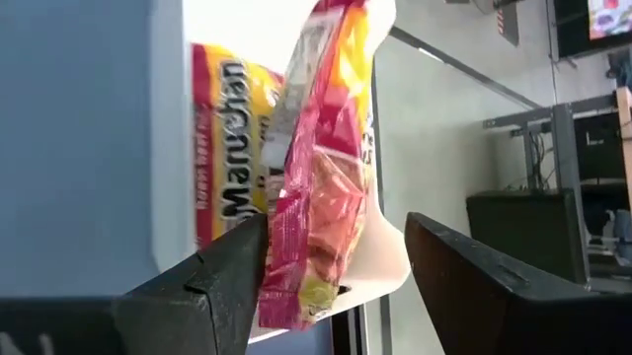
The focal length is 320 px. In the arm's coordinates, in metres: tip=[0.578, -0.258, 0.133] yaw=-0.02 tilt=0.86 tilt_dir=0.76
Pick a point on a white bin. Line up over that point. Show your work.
White bin: at (253, 26)
Where the gripper would land: (346, 231)
Offset right in the image ≈ 0.016 m (measured parallel to the ground, though from here the point appears left of the landing spot)
Offset up in the image ≈ 0.146 m
Image right, in the arm's axes = (cos(yaw), sin(yaw)) = (cos(-0.02), sin(-0.02)) = (1.000, -0.020)
Image up, in the arm's axes = (-sin(yaw), cos(yaw)) = (0.020, 1.000)
Move = offset right × image right + offset up × image up = 0.016 × (1.000, -0.020) + 0.146 × (0.020, 1.000) = (0.019, 0.146) m
Goal = tip + move = (0.578, -0.258) + (0.019, 0.146) = (0.597, -0.112) m
Distance to move = √(0.019² + 0.146²) = 0.147 m
Lined up already (within 0.02 m)? 0.147 ≥ 0.02, so no
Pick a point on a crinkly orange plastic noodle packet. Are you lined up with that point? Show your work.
Crinkly orange plastic noodle packet: at (317, 218)
Where the gripper would land: (346, 231)
Offset right in the image ≈ -0.009 m
Offset up in the image ≈ 0.004 m
Image right, in the arm's axes = (cos(yaw), sin(yaw)) = (cos(-0.02), sin(-0.02)) = (1.000, -0.020)
Image up, in the arm's axes = (-sin(yaw), cos(yaw)) = (0.020, 1.000)
Move = offset right × image right + offset up × image up = -0.009 × (1.000, -0.020) + 0.004 × (0.020, 1.000) = (-0.009, 0.004) m
Goal = tip + move = (0.578, -0.258) + (-0.009, 0.004) = (0.569, -0.254) m
Distance to move = √((-0.009)² + 0.004²) = 0.010 m
Lined up (within 0.02 m)? 0.010 < 0.02, so yes
